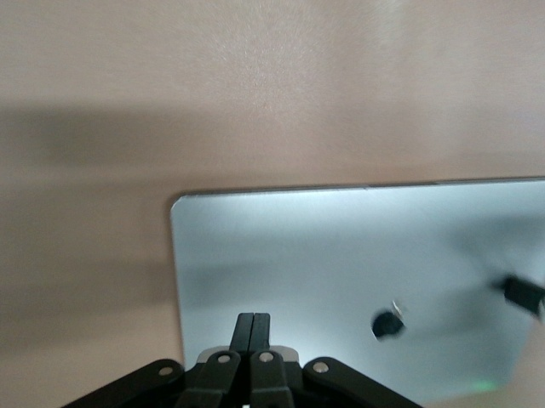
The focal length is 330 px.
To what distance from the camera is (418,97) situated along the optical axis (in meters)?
0.210

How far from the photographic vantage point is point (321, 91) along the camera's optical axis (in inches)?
7.63

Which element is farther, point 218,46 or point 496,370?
point 496,370

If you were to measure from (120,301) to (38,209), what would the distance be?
0.073m

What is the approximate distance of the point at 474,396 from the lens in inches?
13.18

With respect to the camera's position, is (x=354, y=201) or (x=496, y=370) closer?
(x=354, y=201)

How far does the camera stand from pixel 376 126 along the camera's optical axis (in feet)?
0.688

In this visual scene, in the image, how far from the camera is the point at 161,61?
169mm

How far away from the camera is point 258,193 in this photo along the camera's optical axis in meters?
0.204

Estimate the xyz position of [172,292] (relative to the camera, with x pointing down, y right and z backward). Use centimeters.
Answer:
(5.6, -6.7, -21.6)

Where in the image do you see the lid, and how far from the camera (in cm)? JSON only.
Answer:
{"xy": [341, 264], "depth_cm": 23.6}

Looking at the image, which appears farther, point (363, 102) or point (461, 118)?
point (461, 118)

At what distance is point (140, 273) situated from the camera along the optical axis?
20.5 cm

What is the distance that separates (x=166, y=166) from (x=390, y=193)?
5.76 inches

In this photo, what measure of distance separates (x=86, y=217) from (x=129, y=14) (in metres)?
0.109

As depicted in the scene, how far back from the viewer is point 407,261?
0.251 metres

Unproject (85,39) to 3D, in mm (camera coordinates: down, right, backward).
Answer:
(-81, -92, -158)

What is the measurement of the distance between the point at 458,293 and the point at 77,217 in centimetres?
29.0
